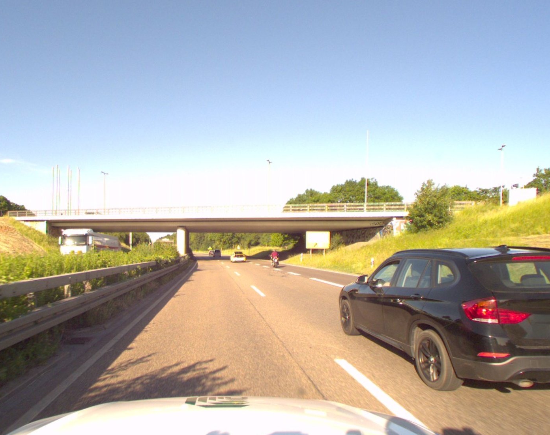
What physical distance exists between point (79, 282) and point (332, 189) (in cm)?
7595

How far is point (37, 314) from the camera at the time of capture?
4.65 metres

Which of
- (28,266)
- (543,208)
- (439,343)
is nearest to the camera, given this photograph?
(439,343)

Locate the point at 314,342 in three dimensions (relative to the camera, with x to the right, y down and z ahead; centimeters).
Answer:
(61, 201, 630)

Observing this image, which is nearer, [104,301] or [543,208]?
[104,301]

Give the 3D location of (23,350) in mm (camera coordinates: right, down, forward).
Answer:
(-3273, 1692, 4407)

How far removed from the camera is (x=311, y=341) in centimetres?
636

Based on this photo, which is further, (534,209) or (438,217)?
(438,217)

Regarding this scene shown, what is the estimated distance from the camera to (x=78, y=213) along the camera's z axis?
189ft

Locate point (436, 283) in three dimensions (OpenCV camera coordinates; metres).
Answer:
(1.78, 0.75, 4.67)

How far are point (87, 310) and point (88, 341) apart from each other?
73.7 inches

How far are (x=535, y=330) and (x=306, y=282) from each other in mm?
15034

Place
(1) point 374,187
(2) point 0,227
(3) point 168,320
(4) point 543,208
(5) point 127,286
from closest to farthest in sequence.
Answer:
(3) point 168,320
(5) point 127,286
(4) point 543,208
(2) point 0,227
(1) point 374,187

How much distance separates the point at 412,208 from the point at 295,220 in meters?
15.0

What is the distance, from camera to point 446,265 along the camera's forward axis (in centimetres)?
491

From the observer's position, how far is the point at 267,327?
746 cm

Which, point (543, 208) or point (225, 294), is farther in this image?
point (543, 208)

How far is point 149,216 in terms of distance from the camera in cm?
5433

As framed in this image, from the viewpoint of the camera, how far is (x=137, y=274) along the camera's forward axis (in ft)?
40.3

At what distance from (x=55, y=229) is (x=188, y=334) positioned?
226ft

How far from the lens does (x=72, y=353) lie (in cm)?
522

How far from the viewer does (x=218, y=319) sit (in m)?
8.12

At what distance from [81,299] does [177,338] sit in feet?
6.26
